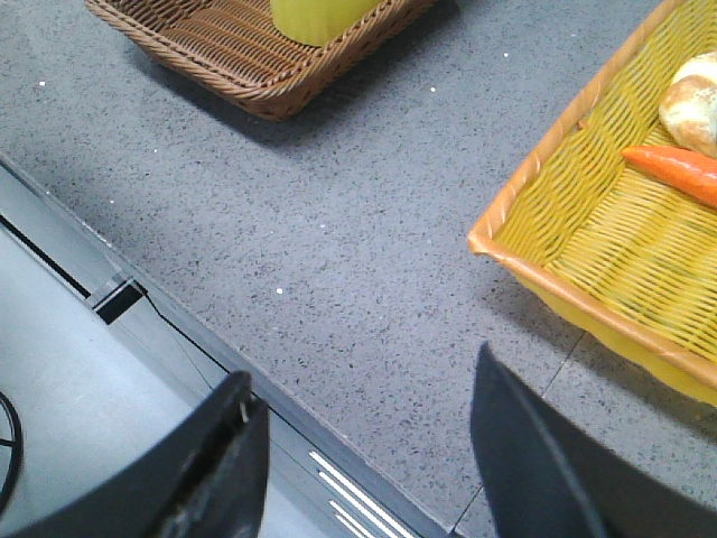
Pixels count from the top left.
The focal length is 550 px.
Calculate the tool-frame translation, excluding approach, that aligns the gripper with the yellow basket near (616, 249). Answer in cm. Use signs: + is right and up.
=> 17.1, -5.6
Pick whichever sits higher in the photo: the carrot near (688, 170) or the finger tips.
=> the carrot near (688, 170)
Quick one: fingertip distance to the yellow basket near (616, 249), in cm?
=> 31.2
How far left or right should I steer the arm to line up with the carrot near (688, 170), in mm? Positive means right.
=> 225
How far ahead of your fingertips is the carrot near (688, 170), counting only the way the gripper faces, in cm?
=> 28.5
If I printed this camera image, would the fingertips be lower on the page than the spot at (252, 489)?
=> no
